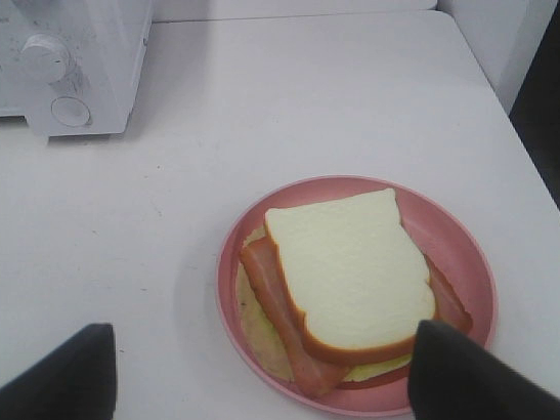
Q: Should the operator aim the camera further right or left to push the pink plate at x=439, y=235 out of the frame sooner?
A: left
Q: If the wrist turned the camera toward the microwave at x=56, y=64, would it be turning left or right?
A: left
